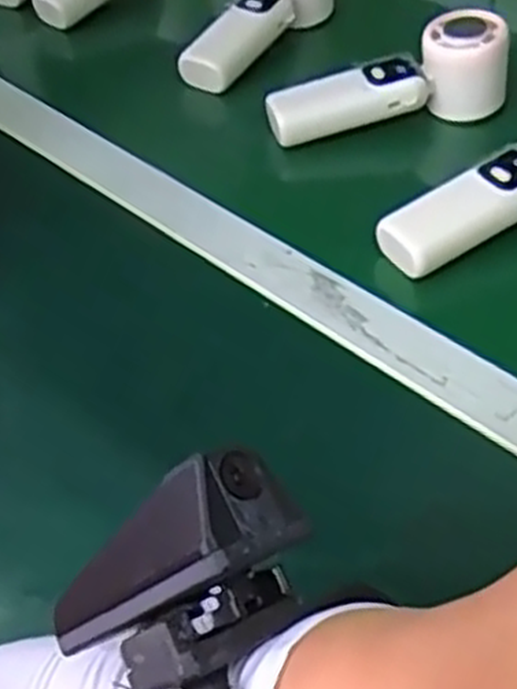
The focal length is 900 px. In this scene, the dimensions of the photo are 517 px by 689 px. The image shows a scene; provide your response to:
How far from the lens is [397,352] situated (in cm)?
47.5

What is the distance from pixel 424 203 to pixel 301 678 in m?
0.379

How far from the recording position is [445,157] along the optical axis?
65.0 centimetres

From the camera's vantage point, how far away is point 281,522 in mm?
202

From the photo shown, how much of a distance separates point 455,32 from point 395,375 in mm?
272

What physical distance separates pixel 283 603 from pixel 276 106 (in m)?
0.461

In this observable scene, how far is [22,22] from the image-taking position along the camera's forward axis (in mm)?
783

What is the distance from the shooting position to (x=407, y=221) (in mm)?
516

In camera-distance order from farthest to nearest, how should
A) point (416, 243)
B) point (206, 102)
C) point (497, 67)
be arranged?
point (206, 102) → point (497, 67) → point (416, 243)

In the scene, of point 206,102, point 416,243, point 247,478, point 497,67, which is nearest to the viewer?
point 247,478

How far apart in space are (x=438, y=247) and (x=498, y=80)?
172 millimetres

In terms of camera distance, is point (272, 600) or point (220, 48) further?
point (220, 48)

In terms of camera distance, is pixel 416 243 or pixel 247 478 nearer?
pixel 247 478

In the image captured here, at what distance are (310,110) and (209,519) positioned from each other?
46.6 centimetres

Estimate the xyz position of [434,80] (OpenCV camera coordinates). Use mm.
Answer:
(118, -177, 614)

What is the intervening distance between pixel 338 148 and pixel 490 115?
108 mm

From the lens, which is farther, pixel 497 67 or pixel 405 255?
pixel 497 67

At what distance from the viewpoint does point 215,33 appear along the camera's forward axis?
0.677m

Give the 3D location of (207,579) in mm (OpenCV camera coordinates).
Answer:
(-11, 50, 189)

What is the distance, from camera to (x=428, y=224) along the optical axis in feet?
1.687

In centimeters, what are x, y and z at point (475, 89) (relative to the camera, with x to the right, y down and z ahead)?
(14.7, -17.2, 61.7)

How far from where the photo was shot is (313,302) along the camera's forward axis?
505 mm

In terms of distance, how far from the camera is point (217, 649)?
194mm
